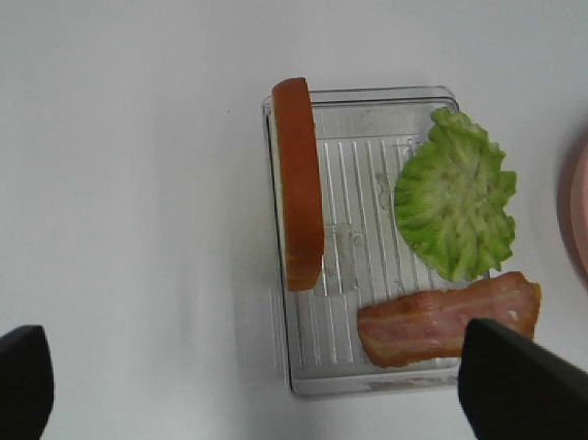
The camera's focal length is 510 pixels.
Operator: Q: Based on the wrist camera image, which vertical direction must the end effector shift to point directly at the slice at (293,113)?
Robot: Up
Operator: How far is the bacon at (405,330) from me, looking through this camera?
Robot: 0.353 m
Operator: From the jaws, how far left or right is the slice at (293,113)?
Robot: 0.021 m right
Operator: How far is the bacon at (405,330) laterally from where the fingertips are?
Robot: 0.107 m right
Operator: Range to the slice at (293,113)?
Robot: 0.251 m
